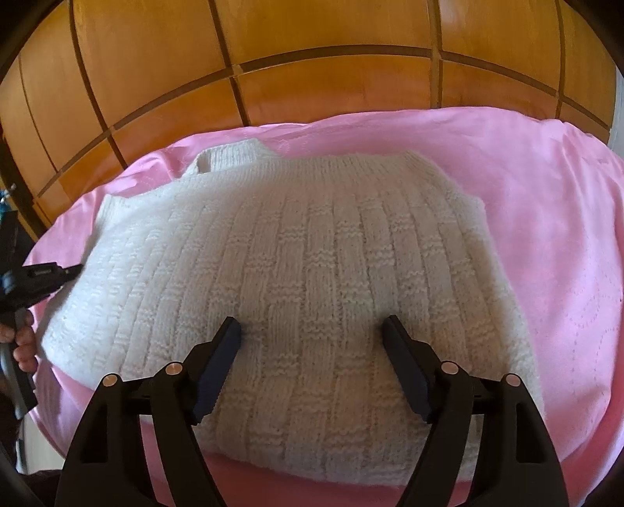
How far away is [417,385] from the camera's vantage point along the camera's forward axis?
2.85 inches

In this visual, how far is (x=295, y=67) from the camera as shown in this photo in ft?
1.087

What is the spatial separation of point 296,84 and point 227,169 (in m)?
0.269

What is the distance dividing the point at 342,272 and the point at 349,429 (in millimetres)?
84

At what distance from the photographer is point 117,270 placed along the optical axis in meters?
0.164

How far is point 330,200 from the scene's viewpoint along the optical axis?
175mm

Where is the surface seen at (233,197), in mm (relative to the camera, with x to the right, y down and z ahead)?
(-69, -54, 194)

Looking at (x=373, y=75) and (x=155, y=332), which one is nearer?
(x=155, y=332)

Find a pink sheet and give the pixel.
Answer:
(546,218)

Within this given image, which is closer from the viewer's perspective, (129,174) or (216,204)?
(216,204)

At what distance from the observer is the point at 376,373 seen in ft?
0.334

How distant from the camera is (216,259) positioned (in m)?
0.153

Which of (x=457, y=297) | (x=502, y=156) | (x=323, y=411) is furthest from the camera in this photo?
(x=502, y=156)

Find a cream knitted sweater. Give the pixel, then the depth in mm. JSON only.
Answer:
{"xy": [312, 273], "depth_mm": 138}

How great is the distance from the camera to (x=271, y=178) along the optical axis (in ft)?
0.671

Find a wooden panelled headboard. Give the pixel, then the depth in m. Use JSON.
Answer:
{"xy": [312, 59], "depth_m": 0.317}

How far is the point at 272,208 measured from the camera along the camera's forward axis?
17.7 cm

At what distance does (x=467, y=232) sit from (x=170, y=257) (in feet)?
0.710

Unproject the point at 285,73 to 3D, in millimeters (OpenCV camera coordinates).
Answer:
(-51, -341, 341)
